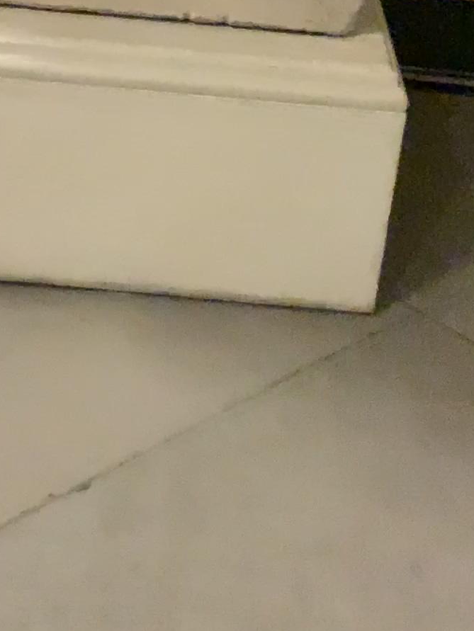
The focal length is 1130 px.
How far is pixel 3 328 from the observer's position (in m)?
2.04

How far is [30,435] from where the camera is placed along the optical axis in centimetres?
181

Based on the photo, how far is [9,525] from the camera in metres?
1.64

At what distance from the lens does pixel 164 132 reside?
1986 millimetres

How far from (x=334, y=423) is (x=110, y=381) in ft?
1.25

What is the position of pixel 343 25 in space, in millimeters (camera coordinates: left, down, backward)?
(-195, -523, -2003)

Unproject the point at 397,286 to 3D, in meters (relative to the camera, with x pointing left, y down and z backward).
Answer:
(-0.32, -0.06, -2.27)

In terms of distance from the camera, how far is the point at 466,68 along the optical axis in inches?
129

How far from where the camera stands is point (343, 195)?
2050mm

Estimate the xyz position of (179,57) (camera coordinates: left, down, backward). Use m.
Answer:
(0.10, -0.45, -1.93)

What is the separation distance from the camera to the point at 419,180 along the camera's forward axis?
8.83ft

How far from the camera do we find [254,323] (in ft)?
6.94

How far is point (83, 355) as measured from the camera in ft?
6.57
